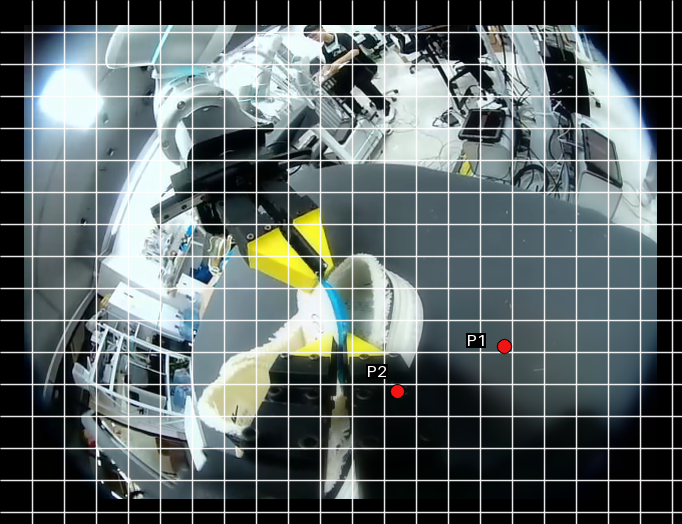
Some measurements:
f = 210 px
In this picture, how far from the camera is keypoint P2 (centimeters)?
6.7 cm
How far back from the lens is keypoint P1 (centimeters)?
9.9 cm
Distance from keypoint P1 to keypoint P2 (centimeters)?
9.0 cm
